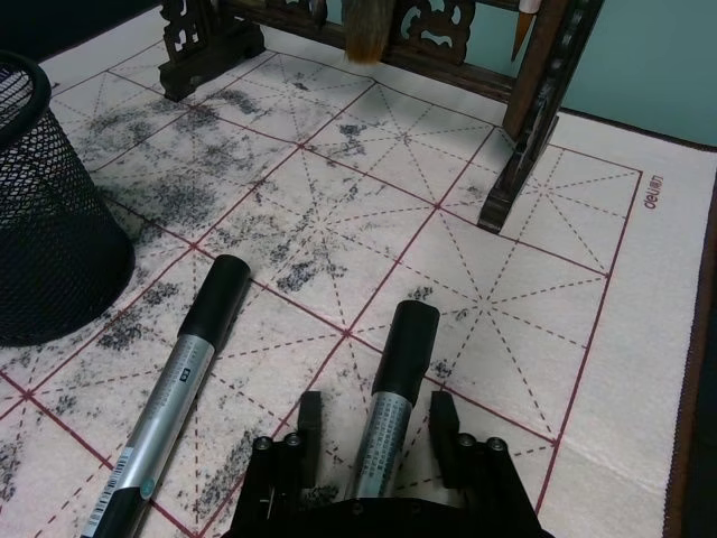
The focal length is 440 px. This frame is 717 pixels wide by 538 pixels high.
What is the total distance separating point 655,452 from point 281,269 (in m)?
0.185

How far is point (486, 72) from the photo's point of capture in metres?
0.245

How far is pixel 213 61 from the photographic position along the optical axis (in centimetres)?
34.3

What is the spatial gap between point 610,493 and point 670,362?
0.072 meters

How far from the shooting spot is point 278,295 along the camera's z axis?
0.224 m

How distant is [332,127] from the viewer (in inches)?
12.25

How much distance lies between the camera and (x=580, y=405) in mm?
188

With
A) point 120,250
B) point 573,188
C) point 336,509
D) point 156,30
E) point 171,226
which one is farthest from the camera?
point 156,30

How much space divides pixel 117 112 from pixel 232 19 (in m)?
0.113

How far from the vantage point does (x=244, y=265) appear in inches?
8.60

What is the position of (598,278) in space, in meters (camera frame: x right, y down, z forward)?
(0.127, 0.005, 0.230)

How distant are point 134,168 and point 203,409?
0.175m

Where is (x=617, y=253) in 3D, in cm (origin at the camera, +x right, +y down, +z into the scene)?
(14.4, -0.8, 24.0)

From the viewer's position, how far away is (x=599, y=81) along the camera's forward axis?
0.315m

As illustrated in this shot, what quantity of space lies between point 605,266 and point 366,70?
23.8 centimetres

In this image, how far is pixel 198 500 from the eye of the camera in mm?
166

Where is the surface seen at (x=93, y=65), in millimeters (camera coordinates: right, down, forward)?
(-219, -170, 365)

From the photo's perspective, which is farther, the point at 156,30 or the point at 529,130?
the point at 156,30

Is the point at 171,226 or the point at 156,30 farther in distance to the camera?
the point at 156,30

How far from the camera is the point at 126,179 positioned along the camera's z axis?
27.7 centimetres

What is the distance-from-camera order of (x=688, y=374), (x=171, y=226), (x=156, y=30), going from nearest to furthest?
(x=688, y=374) → (x=171, y=226) → (x=156, y=30)

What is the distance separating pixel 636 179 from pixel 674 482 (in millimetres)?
186
